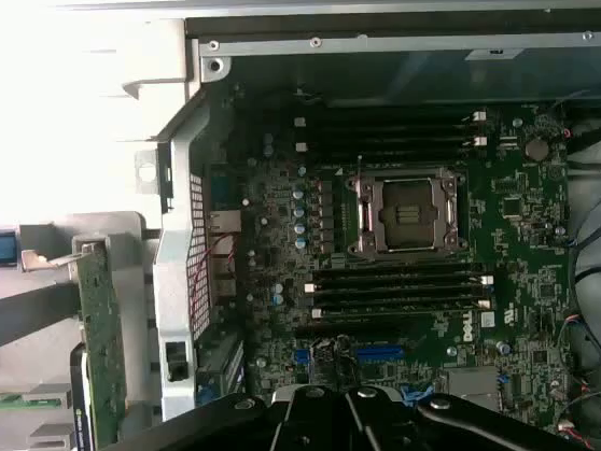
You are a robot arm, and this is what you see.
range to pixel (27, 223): 38 centimeters
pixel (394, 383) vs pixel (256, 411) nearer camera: Pixel (256, 411)
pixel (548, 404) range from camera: 36 centimeters
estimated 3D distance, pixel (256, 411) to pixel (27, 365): 37 centimeters
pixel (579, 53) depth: 23 centimeters
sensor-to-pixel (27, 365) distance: 37 centimeters
